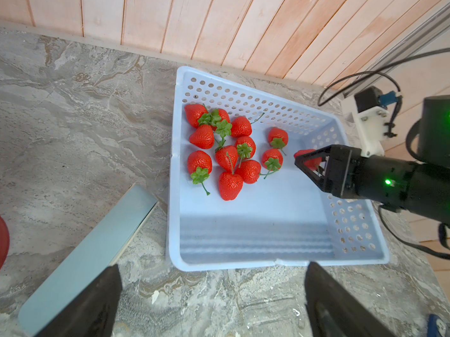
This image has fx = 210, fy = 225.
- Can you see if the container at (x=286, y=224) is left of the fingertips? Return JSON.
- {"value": false}
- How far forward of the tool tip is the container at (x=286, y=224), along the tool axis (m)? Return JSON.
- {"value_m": 0.211}
